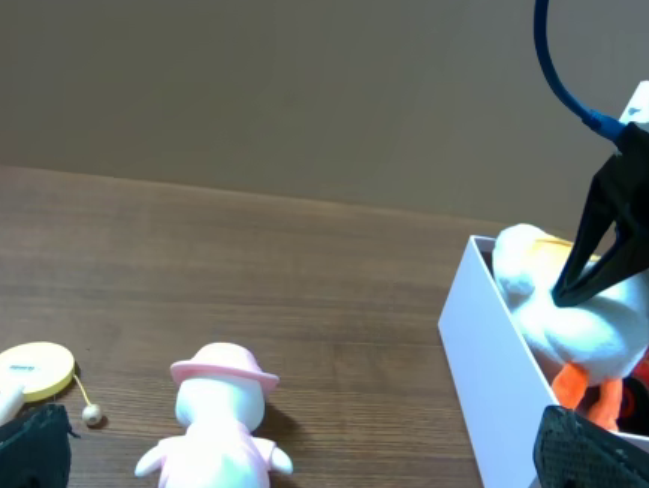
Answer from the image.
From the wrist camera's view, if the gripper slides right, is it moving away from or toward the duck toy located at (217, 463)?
Away from.
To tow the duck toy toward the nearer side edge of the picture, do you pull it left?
Yes.
